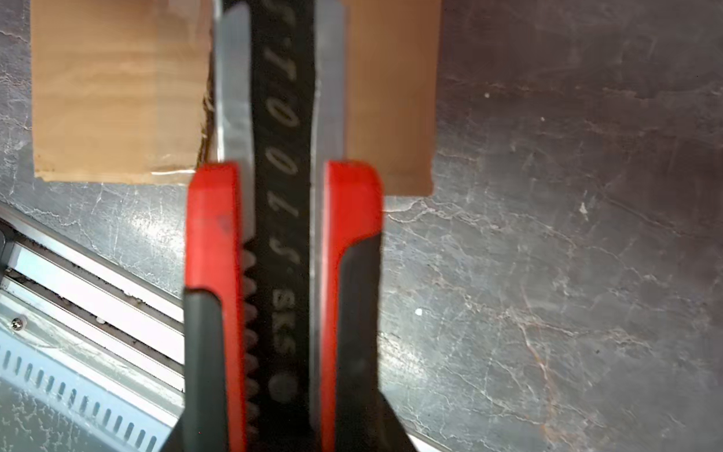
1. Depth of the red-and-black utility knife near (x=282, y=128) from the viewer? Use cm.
I'd estimate 5.7 cm.
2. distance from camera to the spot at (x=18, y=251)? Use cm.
I'd say 27.5 cm.
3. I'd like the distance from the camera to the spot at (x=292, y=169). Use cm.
I'd say 5.9 cm.
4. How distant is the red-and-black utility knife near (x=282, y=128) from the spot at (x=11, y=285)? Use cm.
Estimated: 36.1 cm.
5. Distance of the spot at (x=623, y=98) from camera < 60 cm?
Yes
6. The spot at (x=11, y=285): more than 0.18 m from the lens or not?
Yes
